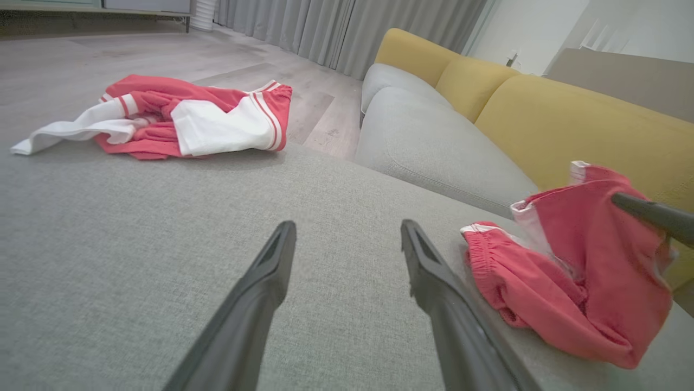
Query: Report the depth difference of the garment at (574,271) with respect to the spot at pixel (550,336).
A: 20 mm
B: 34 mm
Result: B: 34 mm
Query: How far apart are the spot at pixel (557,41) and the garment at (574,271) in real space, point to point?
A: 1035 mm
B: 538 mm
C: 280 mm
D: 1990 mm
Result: D: 1990 mm
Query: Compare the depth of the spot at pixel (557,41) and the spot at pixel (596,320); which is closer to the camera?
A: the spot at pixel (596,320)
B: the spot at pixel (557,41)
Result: A: the spot at pixel (596,320)
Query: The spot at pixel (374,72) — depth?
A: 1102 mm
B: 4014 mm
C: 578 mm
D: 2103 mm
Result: D: 2103 mm
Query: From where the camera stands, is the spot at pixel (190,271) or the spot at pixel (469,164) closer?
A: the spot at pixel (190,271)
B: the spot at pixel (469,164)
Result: A: the spot at pixel (190,271)
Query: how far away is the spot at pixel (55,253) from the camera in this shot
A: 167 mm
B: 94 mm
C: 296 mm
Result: A: 167 mm
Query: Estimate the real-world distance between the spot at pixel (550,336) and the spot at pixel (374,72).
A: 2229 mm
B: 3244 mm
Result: A: 2229 mm
